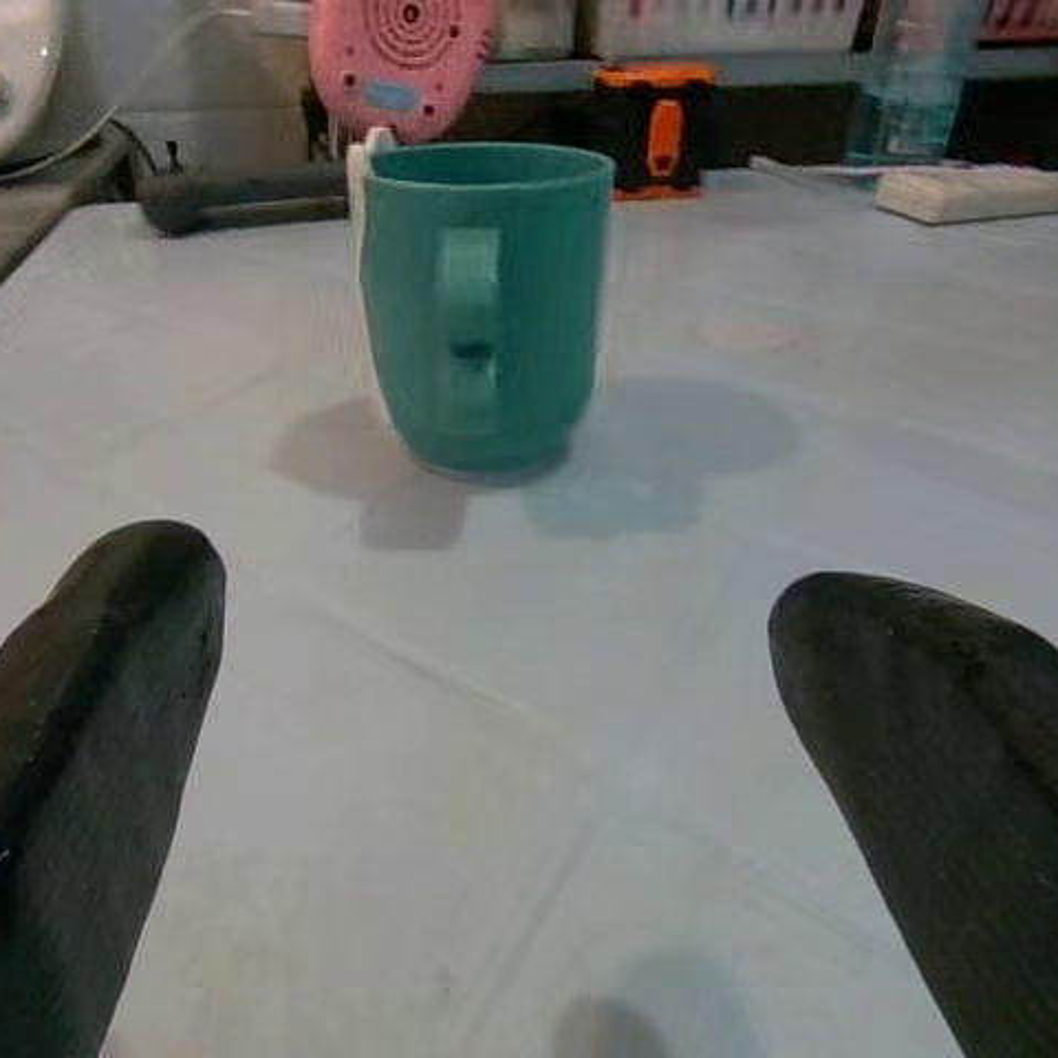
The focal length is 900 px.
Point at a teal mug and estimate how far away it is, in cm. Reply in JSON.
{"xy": [486, 232], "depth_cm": 23.5}
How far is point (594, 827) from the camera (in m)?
0.176
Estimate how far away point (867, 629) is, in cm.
8.7
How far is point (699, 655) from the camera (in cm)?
22.0
